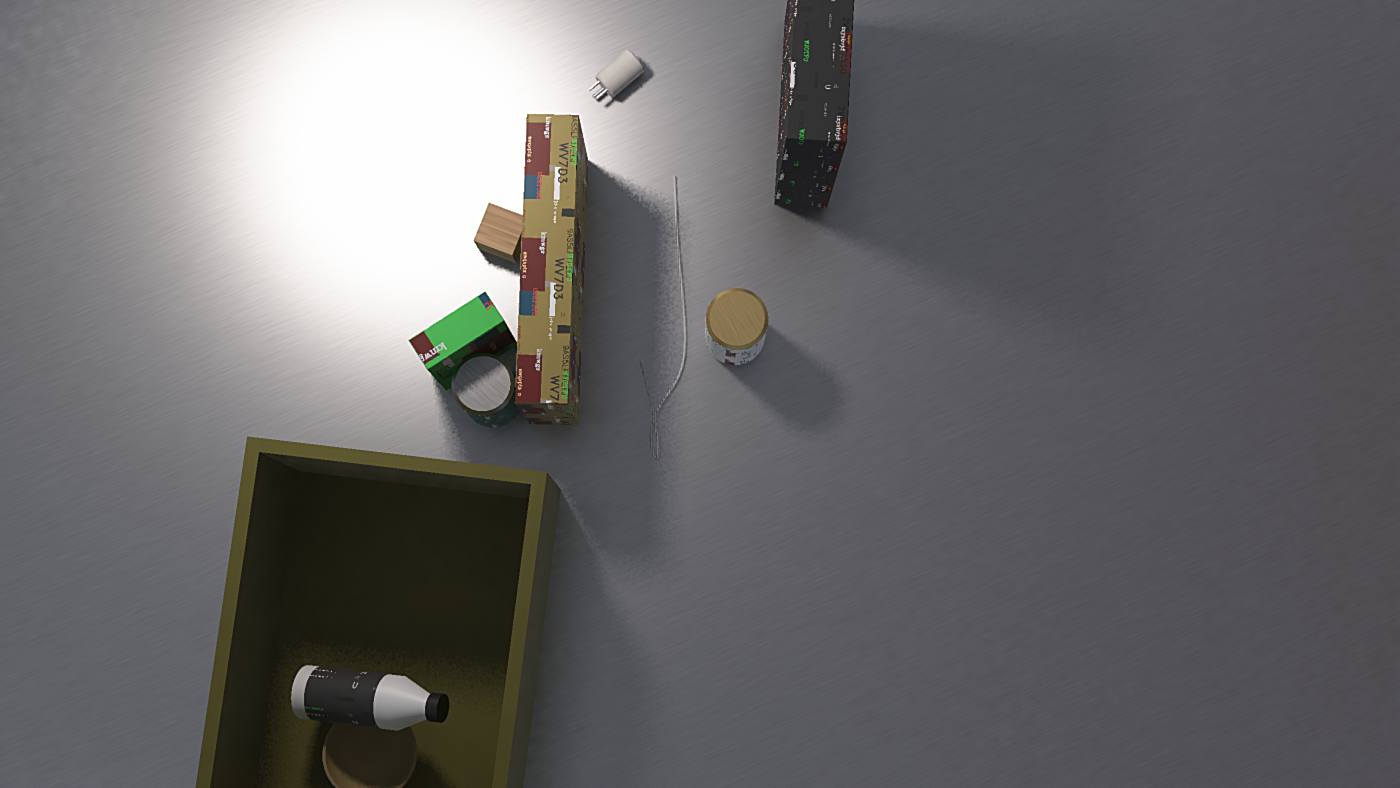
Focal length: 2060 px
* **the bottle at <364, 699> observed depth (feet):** 6.9
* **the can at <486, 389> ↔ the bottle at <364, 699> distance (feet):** 1.1
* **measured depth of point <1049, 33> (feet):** 7.6
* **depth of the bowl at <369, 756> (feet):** 7.2
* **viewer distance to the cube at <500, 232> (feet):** 7.4
